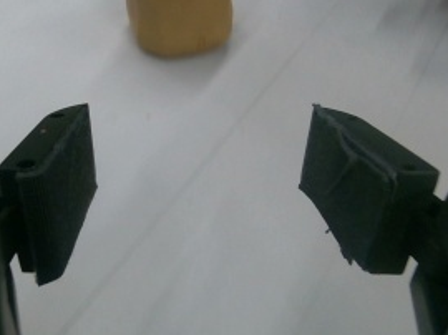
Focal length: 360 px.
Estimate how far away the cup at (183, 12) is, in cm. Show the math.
Real size ≈ 7.5 cm
Edges: (128, 12), (231, 12)
Apparent size = 231 - 128 = 103 px
Depth = focal length * real size / apparent size = 360 * 7.5 / 103 = 26.2 cm
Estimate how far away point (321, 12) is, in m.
0.33
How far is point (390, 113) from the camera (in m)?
0.26
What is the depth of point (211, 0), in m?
0.24
